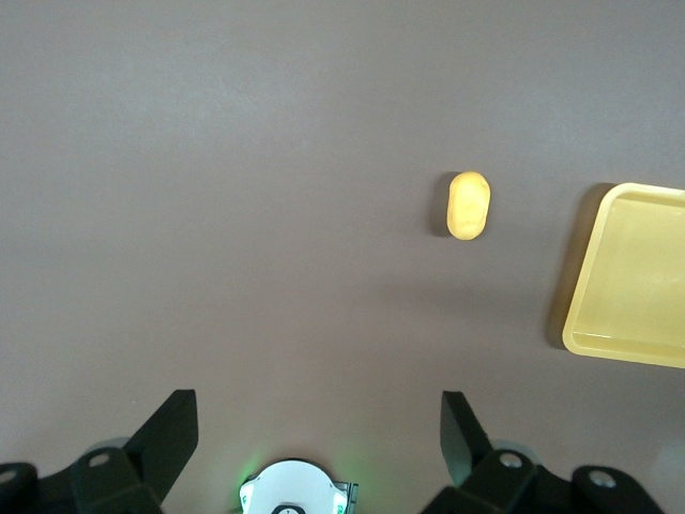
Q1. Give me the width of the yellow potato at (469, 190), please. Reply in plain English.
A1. Probably around 4.9 cm.

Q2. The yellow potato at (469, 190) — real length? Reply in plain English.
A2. around 9.1 cm

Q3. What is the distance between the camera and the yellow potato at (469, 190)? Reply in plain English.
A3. Roughly 53.8 cm.

